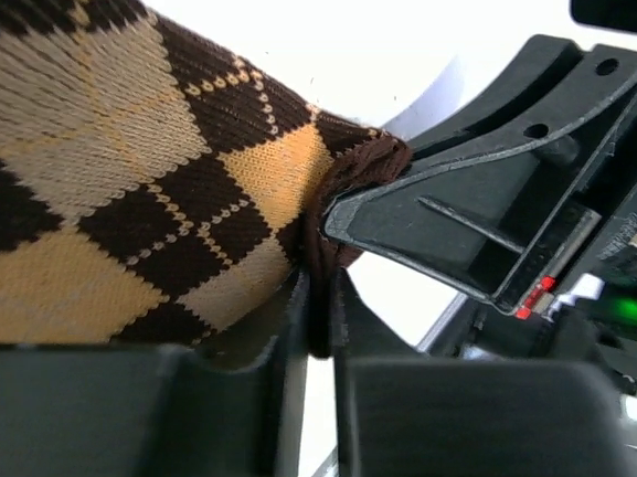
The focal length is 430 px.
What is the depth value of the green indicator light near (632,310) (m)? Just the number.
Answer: 0.244
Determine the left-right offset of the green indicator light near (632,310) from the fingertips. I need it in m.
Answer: right: 0.173
